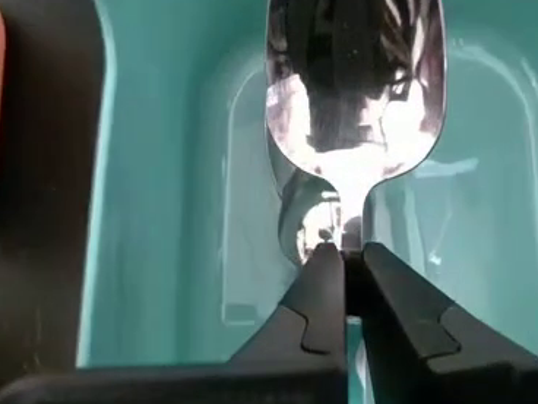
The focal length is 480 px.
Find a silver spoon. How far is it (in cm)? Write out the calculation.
Pixel: (354, 49)
Edges: (268, 92), (443, 92)
Size in the image = 443 - 268 = 175 px
Real size ~ 3.7 cm
Depth = focal length * real size / size in the image = 480 * 3.7 / 175 = 10.1 cm
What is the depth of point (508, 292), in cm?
19.8
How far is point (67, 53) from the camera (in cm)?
22.6
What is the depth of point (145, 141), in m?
0.160
